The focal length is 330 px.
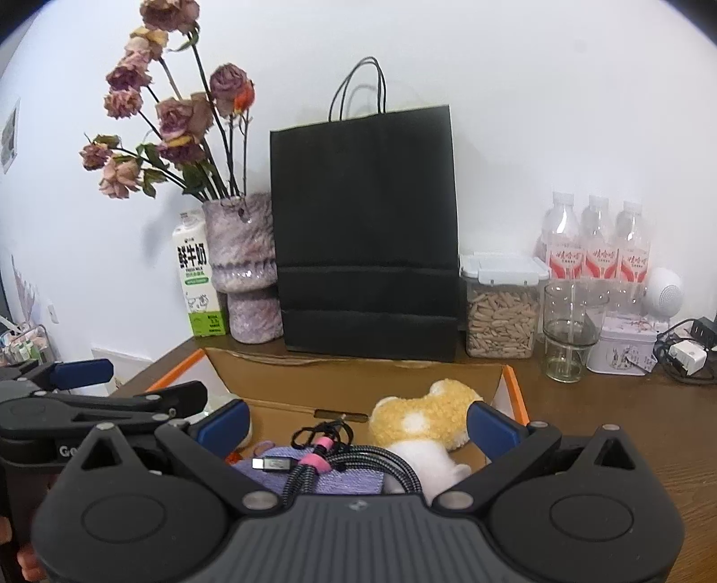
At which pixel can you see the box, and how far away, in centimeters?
(359, 376), 32.0 centimeters

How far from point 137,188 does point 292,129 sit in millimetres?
269

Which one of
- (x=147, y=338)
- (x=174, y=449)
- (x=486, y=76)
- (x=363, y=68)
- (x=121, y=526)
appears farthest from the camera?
(x=147, y=338)

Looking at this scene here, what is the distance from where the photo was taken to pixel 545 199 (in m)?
0.423

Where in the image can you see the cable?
[345,464]

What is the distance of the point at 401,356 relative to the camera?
458 mm

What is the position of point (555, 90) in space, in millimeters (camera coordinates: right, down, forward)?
(297, -352, 345)

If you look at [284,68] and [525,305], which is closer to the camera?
[525,305]

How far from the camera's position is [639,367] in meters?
0.332

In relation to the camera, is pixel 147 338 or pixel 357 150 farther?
pixel 147 338

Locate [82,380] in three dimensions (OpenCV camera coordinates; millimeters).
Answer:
(-204, 42, 180)

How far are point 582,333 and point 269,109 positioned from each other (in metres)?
0.601

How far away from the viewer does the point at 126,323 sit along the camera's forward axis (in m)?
0.834

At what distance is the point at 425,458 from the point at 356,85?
52.3 centimetres

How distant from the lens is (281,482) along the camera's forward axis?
8.19 inches

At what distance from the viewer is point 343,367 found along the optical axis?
323mm

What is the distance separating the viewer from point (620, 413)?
0.927 feet

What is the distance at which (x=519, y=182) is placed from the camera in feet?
1.400

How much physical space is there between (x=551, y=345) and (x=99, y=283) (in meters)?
1.171
